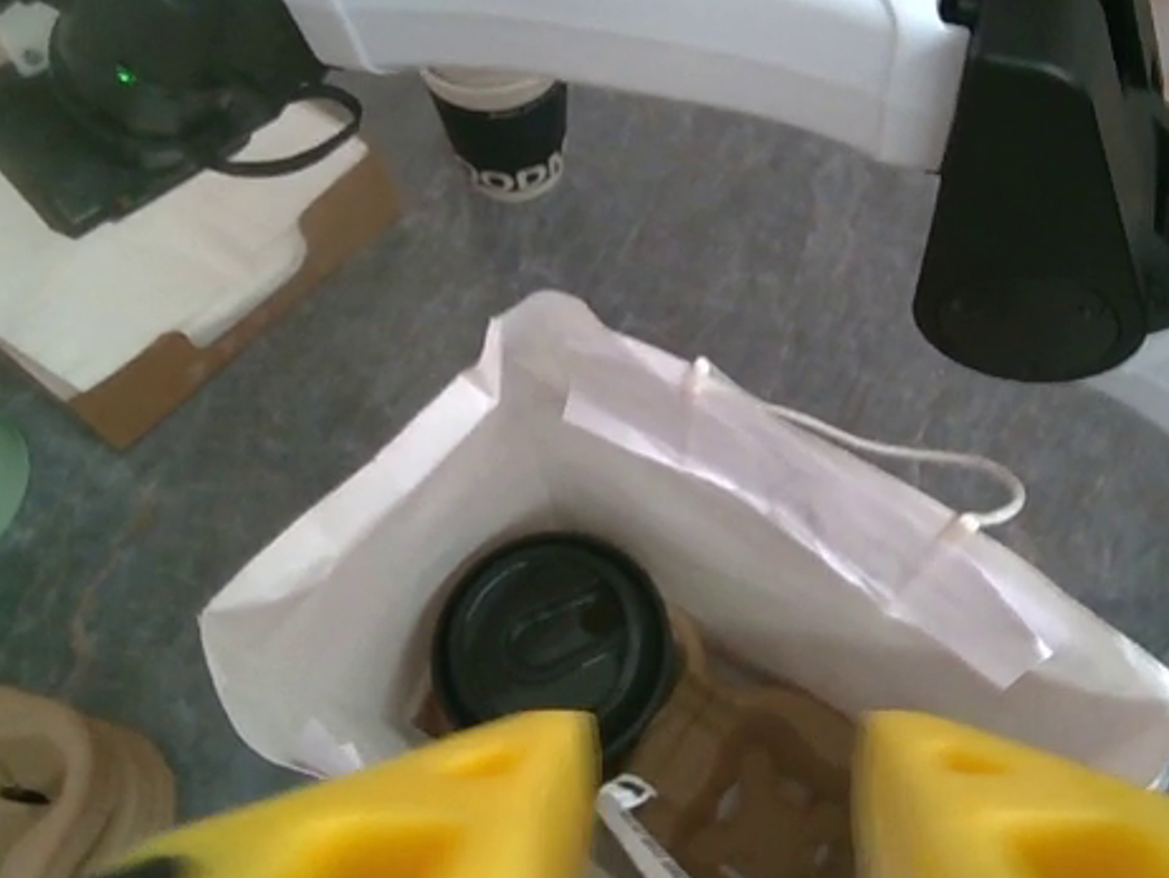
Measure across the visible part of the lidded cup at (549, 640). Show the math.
Physical size ≈ 9.0 cm
Edge pixels: (443, 608), (676, 678)
Size in pixels = √((676 − 443)² + (678 − 608)²) = 243 px
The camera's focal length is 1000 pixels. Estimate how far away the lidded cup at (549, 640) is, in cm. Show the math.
Distance = focal length × physical size ÷ size in pixels = 1000 × 9.0 ÷ 243 = 37.0 cm
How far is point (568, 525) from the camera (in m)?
0.404
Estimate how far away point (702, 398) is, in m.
0.265
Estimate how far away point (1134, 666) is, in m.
0.232
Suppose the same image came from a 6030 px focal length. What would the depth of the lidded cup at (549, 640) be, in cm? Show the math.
Distance = focal length × physical size ÷ size in pixels = 6030 × 9.0 ÷ 243 = 223.3 cm
